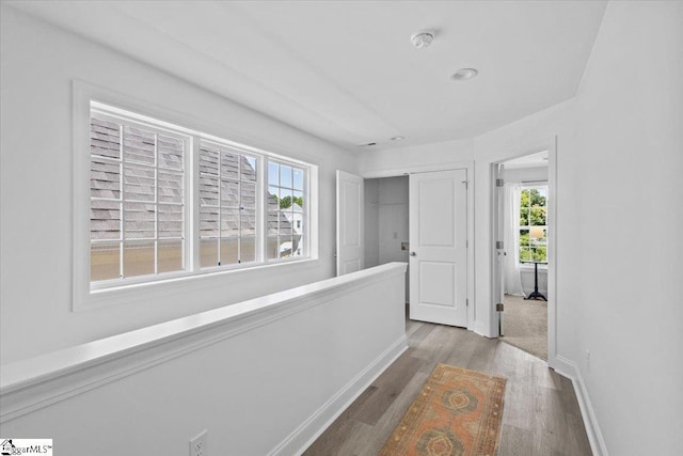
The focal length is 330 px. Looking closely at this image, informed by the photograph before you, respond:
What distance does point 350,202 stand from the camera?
14.8ft

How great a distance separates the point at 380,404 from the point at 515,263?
4.72 meters

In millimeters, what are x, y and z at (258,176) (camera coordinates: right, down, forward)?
(-853, -528, 3439)

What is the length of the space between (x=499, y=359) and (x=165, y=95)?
362cm

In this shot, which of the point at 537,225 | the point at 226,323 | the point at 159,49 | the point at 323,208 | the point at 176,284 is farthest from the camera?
the point at 537,225

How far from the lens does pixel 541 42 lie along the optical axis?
77.8 inches

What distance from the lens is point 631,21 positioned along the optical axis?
129cm

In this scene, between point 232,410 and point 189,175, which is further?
point 189,175

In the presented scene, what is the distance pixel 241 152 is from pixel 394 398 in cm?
252

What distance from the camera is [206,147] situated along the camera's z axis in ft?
9.53

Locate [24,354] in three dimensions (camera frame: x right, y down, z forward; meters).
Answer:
(-1.63, 0.65, 1.71)

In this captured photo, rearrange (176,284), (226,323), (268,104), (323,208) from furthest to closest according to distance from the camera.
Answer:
1. (323,208)
2. (268,104)
3. (176,284)
4. (226,323)

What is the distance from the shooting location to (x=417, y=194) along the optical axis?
4.45m

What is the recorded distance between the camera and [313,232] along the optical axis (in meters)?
4.13

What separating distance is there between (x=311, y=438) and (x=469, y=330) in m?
2.74

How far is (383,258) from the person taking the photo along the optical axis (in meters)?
5.75

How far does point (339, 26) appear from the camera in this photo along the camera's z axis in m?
1.83

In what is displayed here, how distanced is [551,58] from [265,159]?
8.38ft

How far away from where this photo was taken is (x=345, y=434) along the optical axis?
2010 mm

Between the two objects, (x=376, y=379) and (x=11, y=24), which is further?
(x=376, y=379)

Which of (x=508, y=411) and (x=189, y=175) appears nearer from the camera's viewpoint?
(x=508, y=411)

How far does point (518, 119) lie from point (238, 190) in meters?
2.86

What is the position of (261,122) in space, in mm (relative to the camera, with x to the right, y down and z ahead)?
(-777, -1033, 3260)
